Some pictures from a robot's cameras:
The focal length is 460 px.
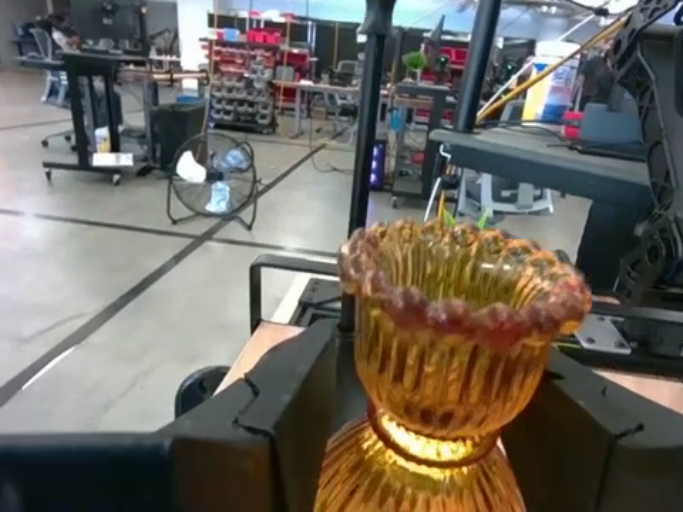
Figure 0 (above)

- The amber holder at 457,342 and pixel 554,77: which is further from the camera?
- Pixel 554,77 is the farther one.
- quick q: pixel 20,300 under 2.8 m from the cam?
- yes
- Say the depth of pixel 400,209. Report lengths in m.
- That's 3.49 m.
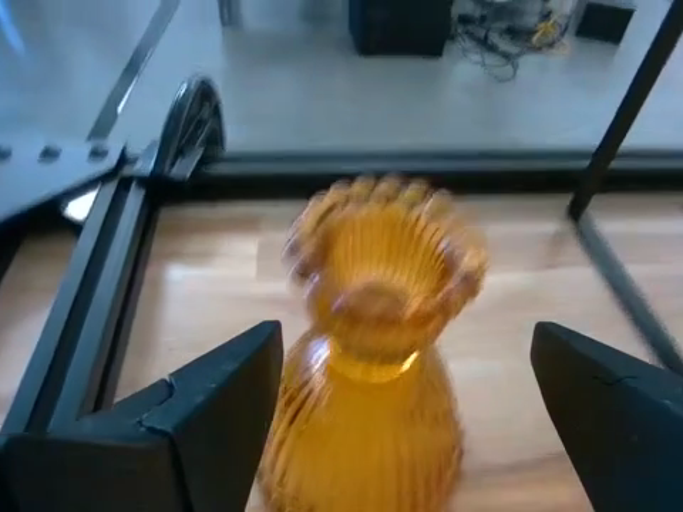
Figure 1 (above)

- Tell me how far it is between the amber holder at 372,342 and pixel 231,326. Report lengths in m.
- Estimated: 0.10 m.
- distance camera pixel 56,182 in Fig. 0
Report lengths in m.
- Around 3.35 m.
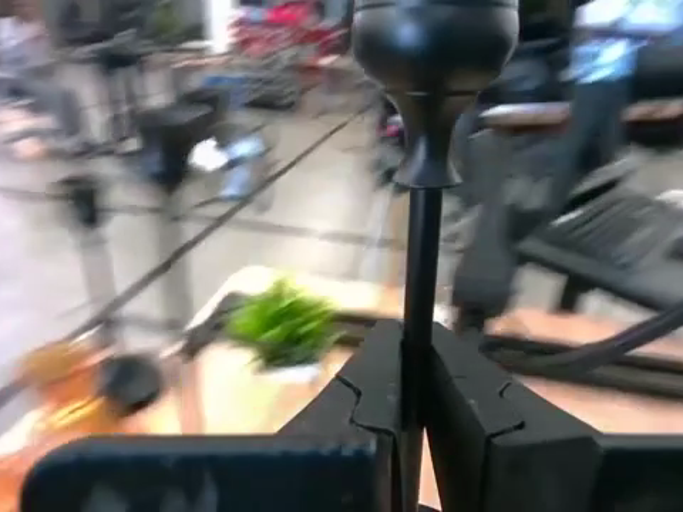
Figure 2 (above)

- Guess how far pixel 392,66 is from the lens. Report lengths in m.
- Estimated at 0.07 m.
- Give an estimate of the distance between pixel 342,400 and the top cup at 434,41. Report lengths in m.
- roughly 0.06 m
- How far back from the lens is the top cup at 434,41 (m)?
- Approximately 0.07 m.
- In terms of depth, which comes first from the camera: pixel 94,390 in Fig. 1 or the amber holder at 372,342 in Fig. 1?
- Closer: the amber holder at 372,342 in Fig. 1
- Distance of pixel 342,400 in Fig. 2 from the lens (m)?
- Somewhere near 0.07 m.
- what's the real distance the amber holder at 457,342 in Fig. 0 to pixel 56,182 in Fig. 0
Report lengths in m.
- Approximately 3.89 m.
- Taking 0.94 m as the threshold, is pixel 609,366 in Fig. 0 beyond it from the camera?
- no
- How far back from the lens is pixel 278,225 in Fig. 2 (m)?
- Roughly 3.01 m from the viewpoint.
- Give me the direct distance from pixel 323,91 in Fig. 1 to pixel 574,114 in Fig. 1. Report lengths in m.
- 1.13 m
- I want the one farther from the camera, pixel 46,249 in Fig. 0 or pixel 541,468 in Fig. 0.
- It's pixel 46,249 in Fig. 0.
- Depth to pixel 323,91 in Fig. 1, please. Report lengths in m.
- I'd say 2.08 m.
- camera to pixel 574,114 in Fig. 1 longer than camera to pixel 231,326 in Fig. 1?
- yes
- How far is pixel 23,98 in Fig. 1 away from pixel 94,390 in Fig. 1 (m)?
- About 2.19 m, straight-line.
